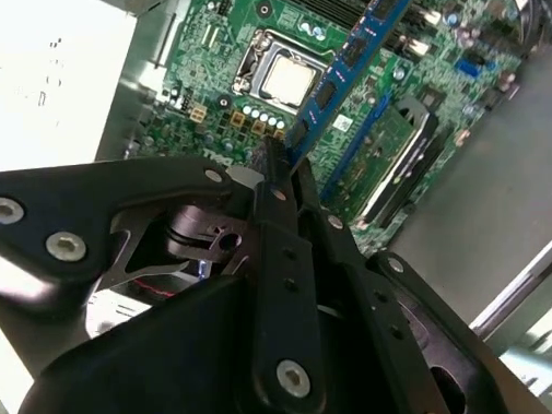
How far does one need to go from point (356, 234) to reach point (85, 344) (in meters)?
0.361

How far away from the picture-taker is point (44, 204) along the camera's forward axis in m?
0.077

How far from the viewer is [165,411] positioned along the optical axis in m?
0.060

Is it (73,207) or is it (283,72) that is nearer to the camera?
(73,207)

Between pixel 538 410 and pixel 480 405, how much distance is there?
1.2cm

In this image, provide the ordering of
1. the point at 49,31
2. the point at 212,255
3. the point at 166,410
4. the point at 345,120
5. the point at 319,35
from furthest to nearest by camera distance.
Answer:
the point at 345,120
the point at 319,35
the point at 49,31
the point at 212,255
the point at 166,410

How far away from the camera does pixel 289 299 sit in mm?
83

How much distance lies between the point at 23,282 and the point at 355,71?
0.120 metres

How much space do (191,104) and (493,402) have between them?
295mm

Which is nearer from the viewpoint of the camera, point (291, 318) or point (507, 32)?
point (291, 318)

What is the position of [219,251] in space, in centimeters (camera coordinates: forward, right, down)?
(11.7, -1.5, 1.2)

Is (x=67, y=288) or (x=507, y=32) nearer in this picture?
(x=67, y=288)

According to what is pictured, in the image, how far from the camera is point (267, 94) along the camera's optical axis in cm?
33.0

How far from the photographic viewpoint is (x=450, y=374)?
105 mm

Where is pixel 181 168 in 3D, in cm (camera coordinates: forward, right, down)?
(11.0, -2.4, -1.0)

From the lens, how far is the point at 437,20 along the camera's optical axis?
0.294 meters

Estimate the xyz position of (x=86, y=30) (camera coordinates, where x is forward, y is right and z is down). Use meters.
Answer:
(0.174, -0.079, -0.074)

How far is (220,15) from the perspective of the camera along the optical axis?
0.997 feet

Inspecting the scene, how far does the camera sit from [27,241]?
68 mm

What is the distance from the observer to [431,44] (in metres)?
0.323

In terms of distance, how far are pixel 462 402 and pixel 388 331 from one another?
3.0 centimetres

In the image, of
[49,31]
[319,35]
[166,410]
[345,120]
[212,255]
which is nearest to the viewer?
[166,410]
